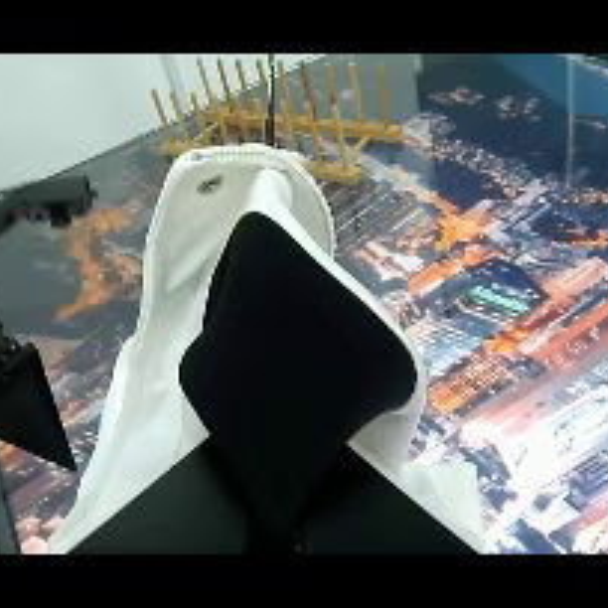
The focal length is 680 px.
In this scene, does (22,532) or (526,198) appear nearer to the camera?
(22,532)

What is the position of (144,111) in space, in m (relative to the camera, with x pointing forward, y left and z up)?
(1.172, 0.272, 0.328)

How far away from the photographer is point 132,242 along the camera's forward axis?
2.899 ft

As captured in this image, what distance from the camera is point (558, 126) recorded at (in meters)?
0.899

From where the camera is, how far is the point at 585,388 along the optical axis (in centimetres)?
56.0

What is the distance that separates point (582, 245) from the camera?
70.2 centimetres

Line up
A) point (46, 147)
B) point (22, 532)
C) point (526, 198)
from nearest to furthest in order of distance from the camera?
point (22, 532) → point (526, 198) → point (46, 147)

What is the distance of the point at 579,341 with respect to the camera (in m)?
0.602

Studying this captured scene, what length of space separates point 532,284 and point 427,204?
193 millimetres

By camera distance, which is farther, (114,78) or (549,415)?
(114,78)

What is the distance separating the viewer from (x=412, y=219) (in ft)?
2.633

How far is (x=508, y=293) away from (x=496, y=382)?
120 millimetres

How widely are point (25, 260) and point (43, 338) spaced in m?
0.194

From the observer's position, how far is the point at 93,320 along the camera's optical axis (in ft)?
2.506

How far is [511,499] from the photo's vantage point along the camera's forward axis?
0.494 m

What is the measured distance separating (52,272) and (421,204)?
0.470 metres

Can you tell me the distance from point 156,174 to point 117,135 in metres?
0.189

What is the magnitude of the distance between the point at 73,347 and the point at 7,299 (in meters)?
0.165

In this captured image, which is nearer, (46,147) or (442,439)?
(442,439)

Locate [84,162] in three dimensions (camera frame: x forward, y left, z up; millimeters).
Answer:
(1124, 361, 234)

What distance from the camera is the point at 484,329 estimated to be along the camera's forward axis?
636 mm

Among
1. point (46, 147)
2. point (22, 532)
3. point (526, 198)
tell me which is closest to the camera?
point (22, 532)

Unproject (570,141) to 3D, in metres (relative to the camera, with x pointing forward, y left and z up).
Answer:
(0.864, -0.324, 0.197)
